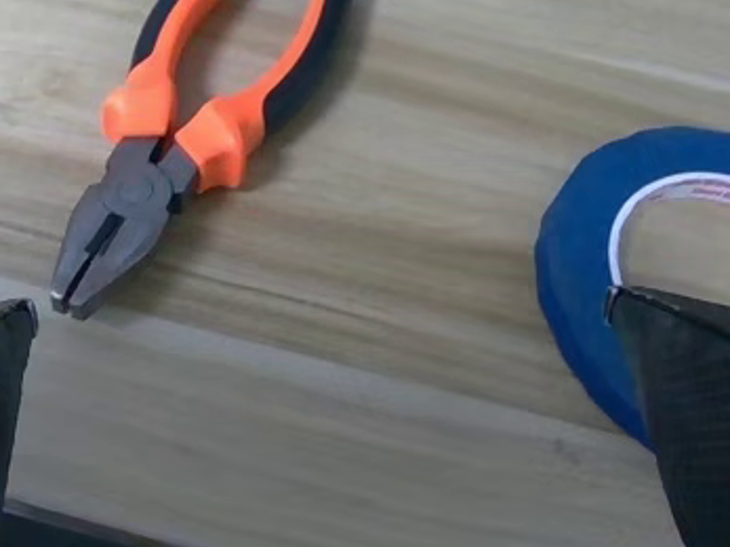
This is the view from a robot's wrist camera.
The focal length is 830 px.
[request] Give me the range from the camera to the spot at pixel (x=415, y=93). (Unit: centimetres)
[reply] 26cm.
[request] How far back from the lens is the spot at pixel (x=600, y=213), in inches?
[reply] The depth is 9in.
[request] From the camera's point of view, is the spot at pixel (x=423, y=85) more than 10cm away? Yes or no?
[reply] Yes.
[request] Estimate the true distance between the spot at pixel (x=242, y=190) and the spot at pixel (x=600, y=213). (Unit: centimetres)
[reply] Around 10cm, point to point.
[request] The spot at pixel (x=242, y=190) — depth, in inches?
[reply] Roughly 9in.
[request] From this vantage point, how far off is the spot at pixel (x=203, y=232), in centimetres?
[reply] I'd estimate 22cm.
